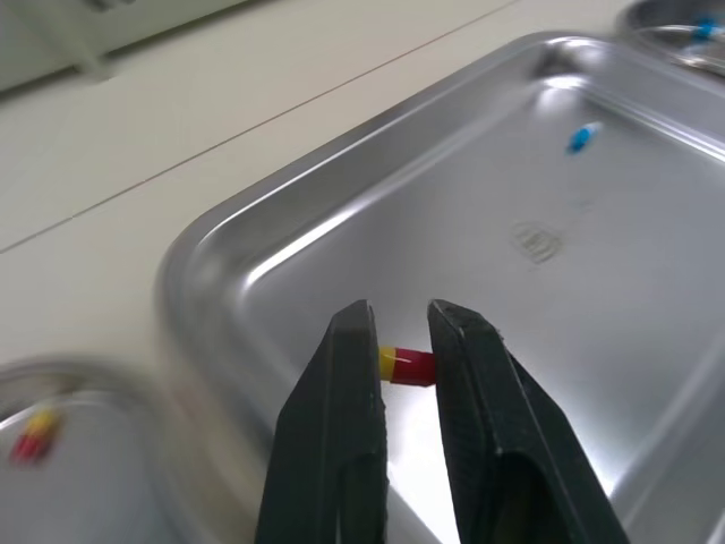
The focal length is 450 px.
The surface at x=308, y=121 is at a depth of 268 millimetres.
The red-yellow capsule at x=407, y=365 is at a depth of 91 millimetres.
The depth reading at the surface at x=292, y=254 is 209 millimetres.
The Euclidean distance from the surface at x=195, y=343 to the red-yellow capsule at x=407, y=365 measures 95 millimetres.
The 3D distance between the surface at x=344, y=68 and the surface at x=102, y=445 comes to 260 millimetres.
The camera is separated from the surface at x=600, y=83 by 271 millimetres.
